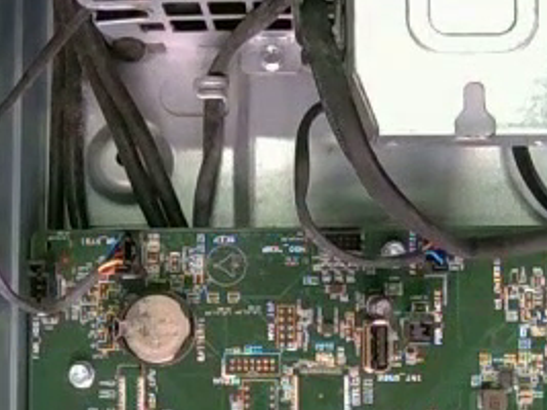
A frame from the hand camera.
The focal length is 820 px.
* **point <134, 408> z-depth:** 9.4 in.
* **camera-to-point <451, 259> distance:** 9.5 in.
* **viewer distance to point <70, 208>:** 10.3 in.
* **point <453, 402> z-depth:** 9.3 in.
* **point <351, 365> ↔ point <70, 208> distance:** 4.0 in.
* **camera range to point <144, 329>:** 9.3 in.
